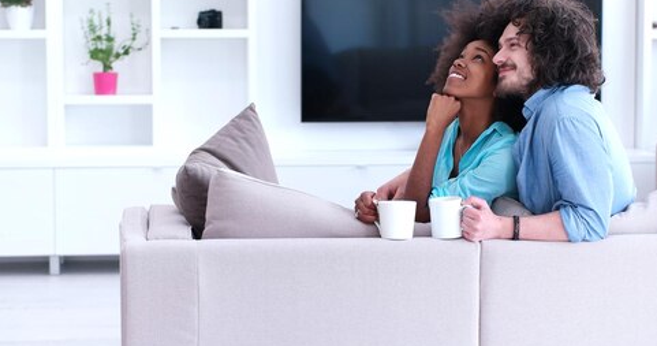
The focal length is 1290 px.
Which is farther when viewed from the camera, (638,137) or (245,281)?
(638,137)

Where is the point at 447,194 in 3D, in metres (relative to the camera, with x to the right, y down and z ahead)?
(0.27, 0.05, 2.96)

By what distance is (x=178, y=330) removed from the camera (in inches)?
101

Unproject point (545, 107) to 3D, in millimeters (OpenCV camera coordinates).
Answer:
(468, -141, 2770)

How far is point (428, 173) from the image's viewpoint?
10.3ft

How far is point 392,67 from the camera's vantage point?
20.1ft

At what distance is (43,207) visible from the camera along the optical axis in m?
5.74

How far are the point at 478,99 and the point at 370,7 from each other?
3067 mm

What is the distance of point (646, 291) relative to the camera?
8.75 ft

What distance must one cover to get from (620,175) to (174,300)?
103 centimetres

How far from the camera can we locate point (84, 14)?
6.14 meters

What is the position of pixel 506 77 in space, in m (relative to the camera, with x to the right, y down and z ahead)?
(0.41, -0.22, 2.94)

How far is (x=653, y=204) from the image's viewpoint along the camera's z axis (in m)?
2.80

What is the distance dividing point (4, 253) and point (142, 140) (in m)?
0.89

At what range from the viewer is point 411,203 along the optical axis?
2623mm

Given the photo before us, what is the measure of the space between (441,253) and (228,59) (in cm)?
373

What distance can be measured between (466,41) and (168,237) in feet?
3.25

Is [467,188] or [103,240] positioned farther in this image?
[103,240]

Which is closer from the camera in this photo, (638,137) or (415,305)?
(415,305)

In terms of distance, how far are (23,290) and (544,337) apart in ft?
10.8

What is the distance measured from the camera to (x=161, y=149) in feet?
19.7
